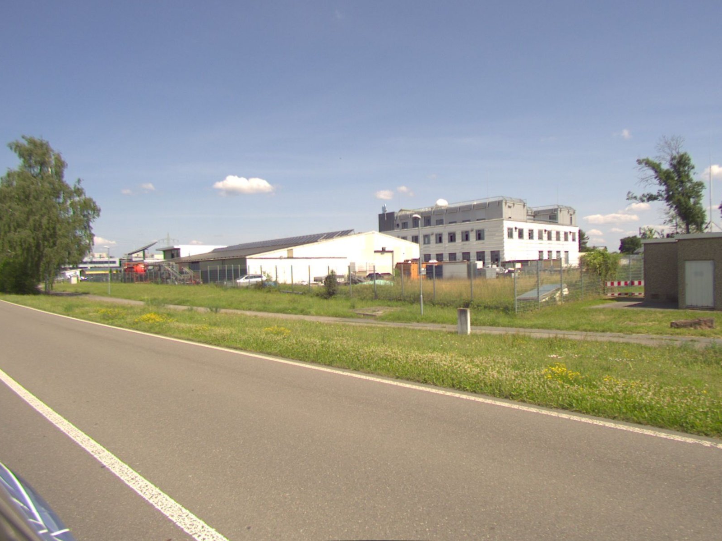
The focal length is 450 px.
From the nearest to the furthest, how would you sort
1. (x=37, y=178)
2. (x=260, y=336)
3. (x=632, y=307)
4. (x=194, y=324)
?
(x=260, y=336) < (x=194, y=324) < (x=632, y=307) < (x=37, y=178)

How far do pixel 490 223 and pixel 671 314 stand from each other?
5822cm

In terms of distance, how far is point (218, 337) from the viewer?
35.3 feet

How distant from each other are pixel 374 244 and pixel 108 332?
54.1 m

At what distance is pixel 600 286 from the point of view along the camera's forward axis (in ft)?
89.0

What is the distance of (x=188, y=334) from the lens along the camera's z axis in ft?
38.9

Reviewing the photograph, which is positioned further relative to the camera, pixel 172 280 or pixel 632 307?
pixel 172 280

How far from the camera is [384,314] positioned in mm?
23468

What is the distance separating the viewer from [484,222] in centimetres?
7555

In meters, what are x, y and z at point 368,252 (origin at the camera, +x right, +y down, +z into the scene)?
(1.22, -2.50, 65.76)

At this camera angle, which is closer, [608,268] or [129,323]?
[129,323]

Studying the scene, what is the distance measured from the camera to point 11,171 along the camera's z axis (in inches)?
1795

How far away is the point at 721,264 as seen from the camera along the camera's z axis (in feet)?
61.3

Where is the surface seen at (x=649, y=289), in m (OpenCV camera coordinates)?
(17.84, 1.14, 27.09)

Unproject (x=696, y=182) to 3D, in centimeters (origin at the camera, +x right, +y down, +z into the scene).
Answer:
(4525, -1154, 5873)

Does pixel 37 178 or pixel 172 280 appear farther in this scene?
pixel 172 280

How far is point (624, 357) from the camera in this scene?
8.42 meters

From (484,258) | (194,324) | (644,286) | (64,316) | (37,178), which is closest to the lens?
(194,324)

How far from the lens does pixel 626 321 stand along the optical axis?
17.9 meters

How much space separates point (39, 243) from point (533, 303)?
4475cm

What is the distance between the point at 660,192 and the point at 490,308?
54.3 meters

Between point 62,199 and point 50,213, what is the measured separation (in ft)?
23.0

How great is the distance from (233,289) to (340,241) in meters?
21.0
